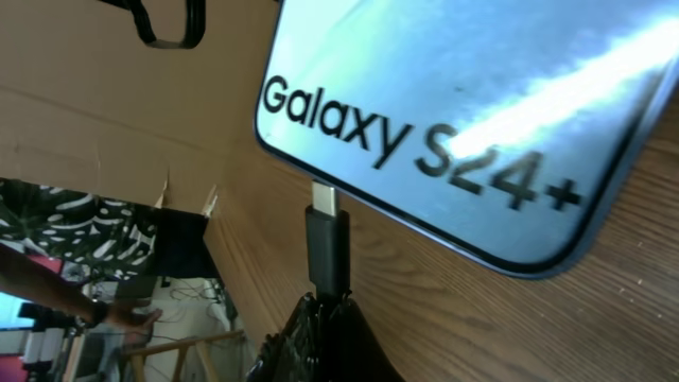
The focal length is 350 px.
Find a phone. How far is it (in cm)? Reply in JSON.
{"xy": [468, 109], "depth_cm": 5.4}
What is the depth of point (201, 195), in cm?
79.2
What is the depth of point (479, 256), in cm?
5.3
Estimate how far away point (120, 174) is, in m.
0.694
